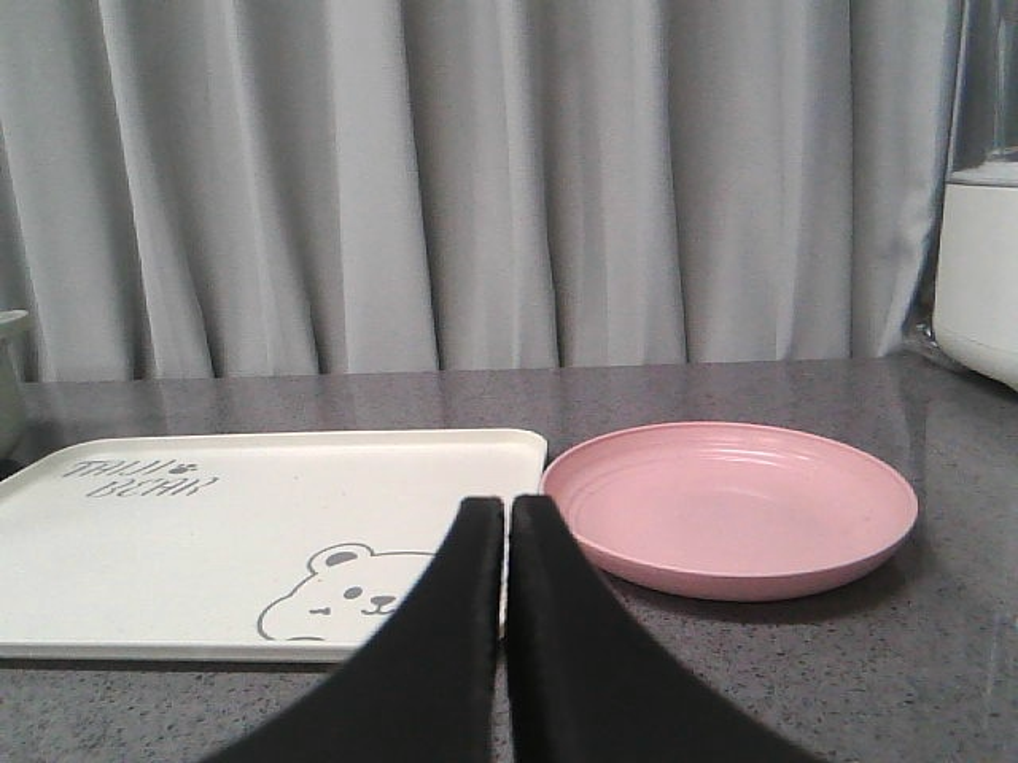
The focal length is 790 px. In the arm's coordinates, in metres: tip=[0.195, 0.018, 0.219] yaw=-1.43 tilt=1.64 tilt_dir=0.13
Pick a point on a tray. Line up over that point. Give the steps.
Tray: pixel (217, 547)
Spot straight below the gripper: below the image
Error right in the image ≈ -0.179 m
Error up in the image ≈ 0.308 m
Image right, in the arm's axes = (cos(yaw), sin(yaw)) = (cos(-1.43), sin(-1.43)) = (0.140, -0.990)
Image up, in the arm's axes = (-sin(yaw), cos(yaw)) = (0.990, 0.140)
Move = error right × image right + error up × image up = -0.179 × (0.140, -0.990) + 0.308 × (0.990, 0.140) = (0.280, 0.220) m
Target = tip + move = (0.195, 0.018) + (0.280, 0.220) = (0.475, 0.238) m
Distance to move = √(0.280² + 0.220²) = 0.356 m
Lined up before the move (within 0.02 m)? 0.356 ≥ 0.02, so no
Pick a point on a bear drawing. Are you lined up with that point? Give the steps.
Bear drawing: pixel (355, 587)
Spot straight below the gripper: below the image
Error right in the image ≈ -0.088 m
Error up in the image ≈ 0.252 m
Image right, in the arm's axes = (cos(yaw), sin(yaw)) = (cos(-1.43), sin(-1.43)) = (0.140, -0.990)
Image up, in the arm's axes = (-sin(yaw), cos(yaw)) = (0.990, 0.140)
Move = error right × image right + error up × image up = -0.088 × (0.140, -0.990) + 0.252 × (0.990, 0.140) = (0.237, 0.122) m
Target = tip + move = (0.195, 0.018) + (0.237, 0.122) = (0.432, 0.140) m
Distance to move = √(0.237² + 0.122²) = 0.267 m
Lined up (within 0.02 m)? 0.267 ≥ 0.02, so no
